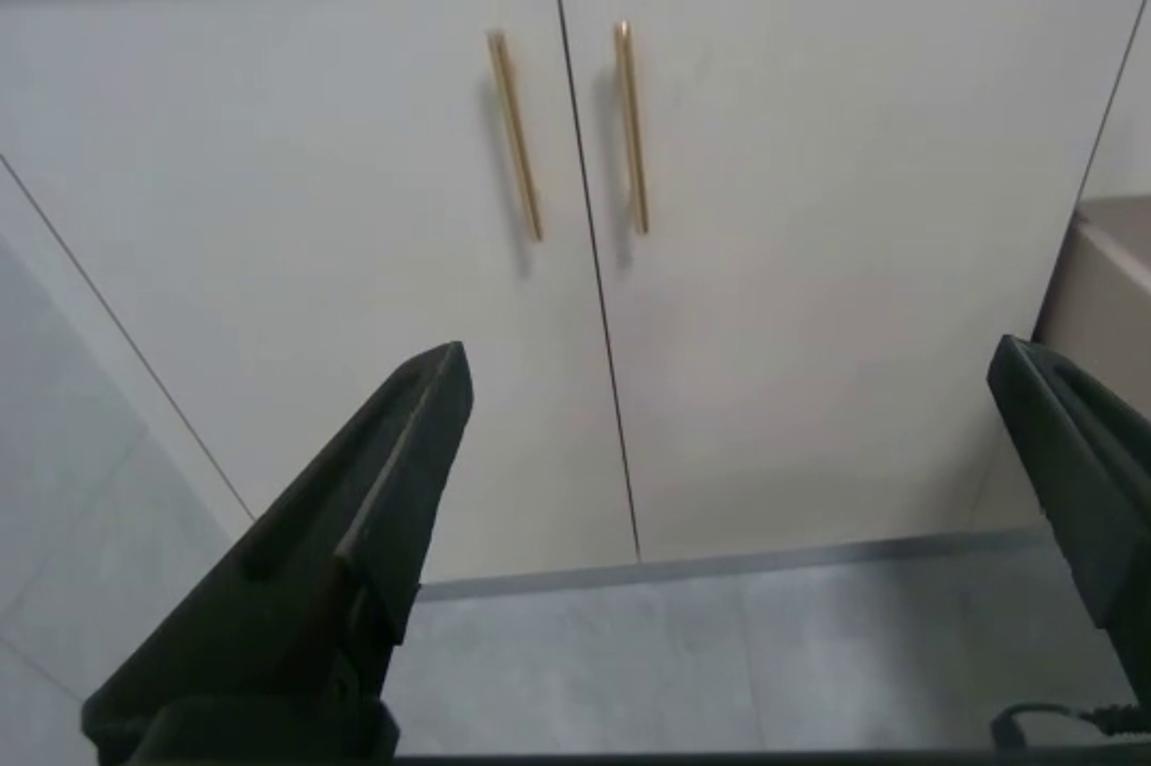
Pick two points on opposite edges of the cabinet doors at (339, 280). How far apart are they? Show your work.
True span: about 39.1 cm
Edge pixels: (104, 304), (593, 255)
Span in pixels = sqrt((593 - 104)^2 + (304 - 255)^2) = 491 px
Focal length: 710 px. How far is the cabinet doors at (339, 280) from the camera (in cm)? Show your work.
Distance = focal length * true span / span in pixels = 710 * 39.1 / 491 = 56.5 cm
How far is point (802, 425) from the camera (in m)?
0.720
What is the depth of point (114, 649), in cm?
60.0
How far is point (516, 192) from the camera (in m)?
0.533
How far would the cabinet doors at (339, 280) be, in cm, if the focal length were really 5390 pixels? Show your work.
Distance = focal length * true span / span in pixels = 5390 * 39.1 / 491 = 429.2 cm
